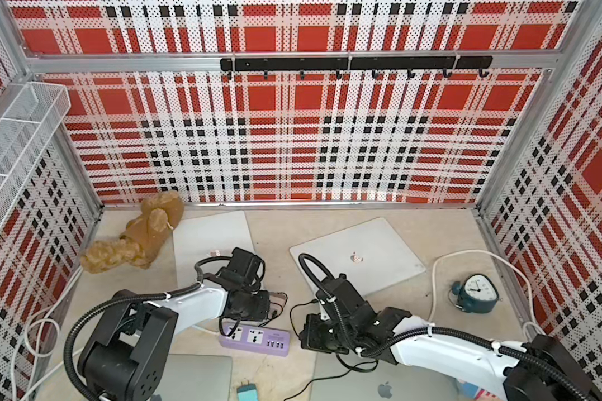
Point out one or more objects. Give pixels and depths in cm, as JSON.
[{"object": "teal charger adapter", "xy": [247, 396], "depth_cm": 85.7}, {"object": "brown teddy bear", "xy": [139, 244], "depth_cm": 103.2}, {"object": "black hook rail", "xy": [374, 63], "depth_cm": 90.4}, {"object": "teal alarm clock", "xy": [478, 293], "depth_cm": 98.8}]
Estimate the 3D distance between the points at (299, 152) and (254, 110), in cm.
18.6
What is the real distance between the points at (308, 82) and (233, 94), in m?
0.185
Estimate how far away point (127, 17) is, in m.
0.852
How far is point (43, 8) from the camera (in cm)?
83.6
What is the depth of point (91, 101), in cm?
100.3
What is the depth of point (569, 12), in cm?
85.4
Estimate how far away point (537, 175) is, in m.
1.035
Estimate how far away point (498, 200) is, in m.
1.212
